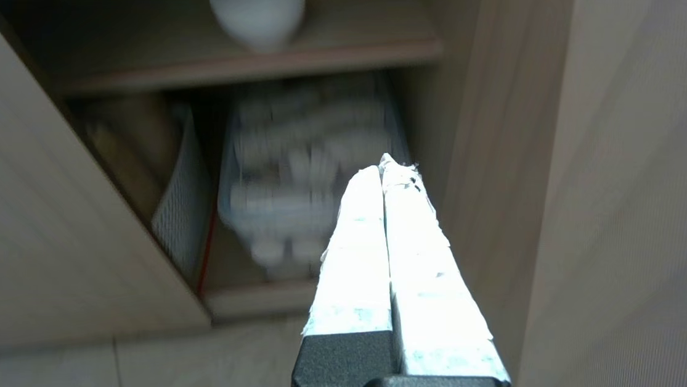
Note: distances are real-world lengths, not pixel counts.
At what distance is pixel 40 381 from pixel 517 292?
0.858m

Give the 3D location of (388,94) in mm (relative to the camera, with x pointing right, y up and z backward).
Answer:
(85, 189, -761)

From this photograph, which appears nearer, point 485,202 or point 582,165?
point 582,165

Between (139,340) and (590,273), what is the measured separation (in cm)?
80.4

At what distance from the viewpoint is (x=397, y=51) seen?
0.487 metres

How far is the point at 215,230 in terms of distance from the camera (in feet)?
2.810

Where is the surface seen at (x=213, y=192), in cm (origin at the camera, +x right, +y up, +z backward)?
(-29.1, 0.2, -89.2)

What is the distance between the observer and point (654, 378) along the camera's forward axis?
223mm

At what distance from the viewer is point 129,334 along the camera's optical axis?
742 millimetres

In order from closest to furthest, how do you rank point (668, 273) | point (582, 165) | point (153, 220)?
point (668, 273) → point (582, 165) → point (153, 220)

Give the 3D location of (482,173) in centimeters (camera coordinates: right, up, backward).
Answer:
(14.1, 2.1, -40.4)

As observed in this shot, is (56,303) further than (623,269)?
Yes

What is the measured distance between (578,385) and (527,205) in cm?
14.4

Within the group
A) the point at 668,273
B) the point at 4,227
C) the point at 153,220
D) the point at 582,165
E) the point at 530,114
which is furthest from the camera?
the point at 153,220

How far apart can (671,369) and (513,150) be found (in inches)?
7.22

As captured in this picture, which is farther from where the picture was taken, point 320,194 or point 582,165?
point 320,194

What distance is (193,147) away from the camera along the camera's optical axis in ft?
2.563

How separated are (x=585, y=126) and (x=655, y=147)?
5.1 centimetres

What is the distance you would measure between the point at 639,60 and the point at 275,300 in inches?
26.17

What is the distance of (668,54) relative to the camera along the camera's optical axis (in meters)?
0.176

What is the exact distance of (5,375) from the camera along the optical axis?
2.466 feet

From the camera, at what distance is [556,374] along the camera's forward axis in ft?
1.083

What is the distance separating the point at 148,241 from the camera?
0.530 metres
